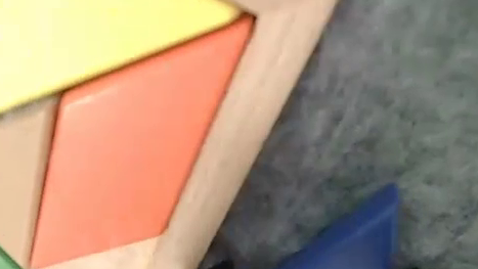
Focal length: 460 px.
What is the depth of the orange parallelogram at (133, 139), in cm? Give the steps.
True size ≈ 2.7 cm
Endpoints: (58, 106), (192, 165)
Apparent size = √((192 - 58)² + (165 - 106)²) = 146 px
Depth = focal length · true size / apparent size = 460 · 2.7 / 146 = 8.5 cm
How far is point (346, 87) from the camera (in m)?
0.081
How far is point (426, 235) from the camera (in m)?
0.099
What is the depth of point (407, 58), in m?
0.076
